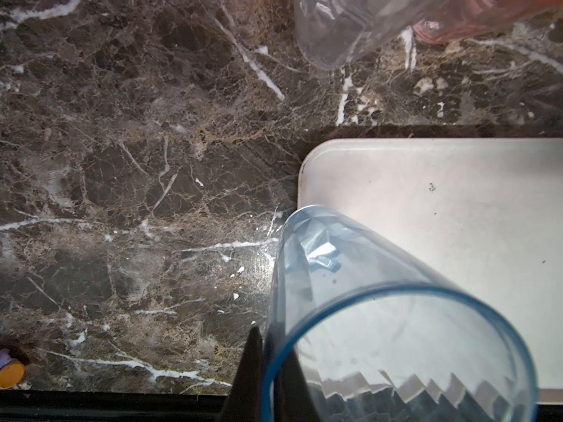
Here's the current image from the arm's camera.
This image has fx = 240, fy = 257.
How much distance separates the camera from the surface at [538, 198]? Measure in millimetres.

241 millimetres, roughly.

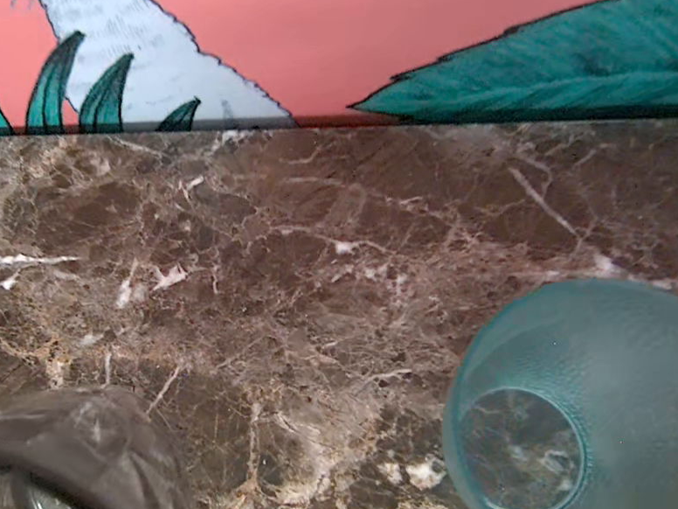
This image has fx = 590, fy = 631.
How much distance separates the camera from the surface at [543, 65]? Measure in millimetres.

326 millimetres, roughly.

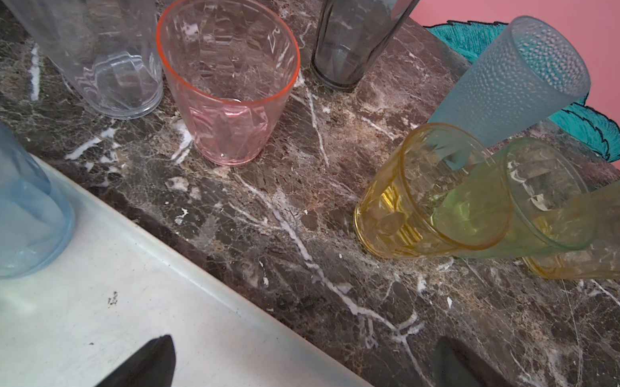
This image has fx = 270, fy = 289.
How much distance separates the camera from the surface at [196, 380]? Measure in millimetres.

168 millimetres, roughly.

